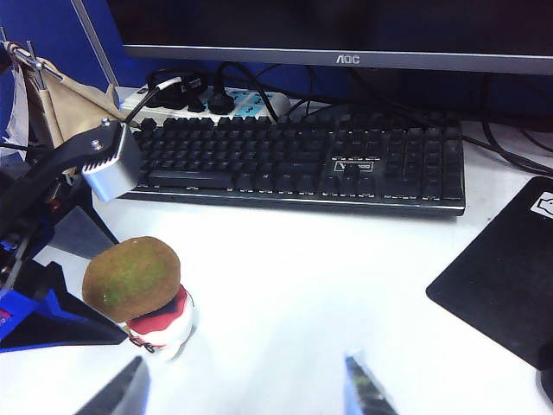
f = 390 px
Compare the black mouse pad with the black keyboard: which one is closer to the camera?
black mouse pad

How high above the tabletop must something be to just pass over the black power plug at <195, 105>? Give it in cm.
6.6

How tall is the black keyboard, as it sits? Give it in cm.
5.2

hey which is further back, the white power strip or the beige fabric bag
white power strip

